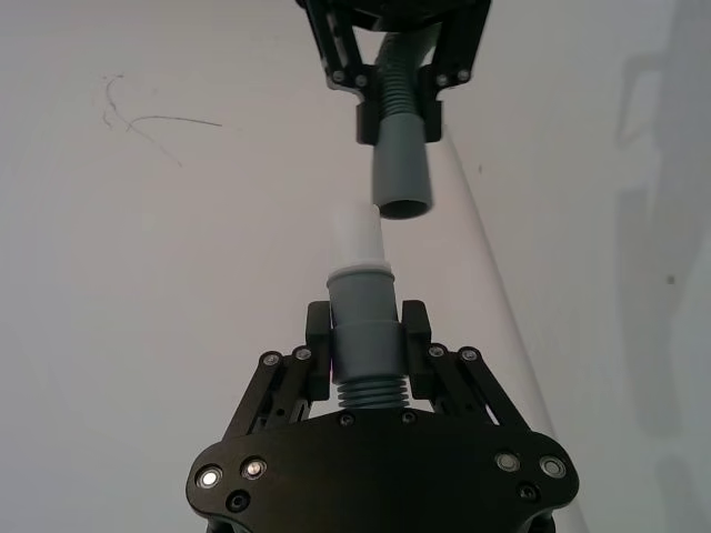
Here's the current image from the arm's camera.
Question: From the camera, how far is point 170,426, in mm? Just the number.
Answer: 379

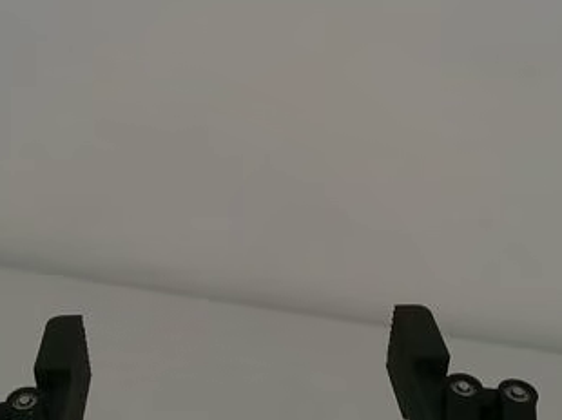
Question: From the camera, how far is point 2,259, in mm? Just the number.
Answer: 468

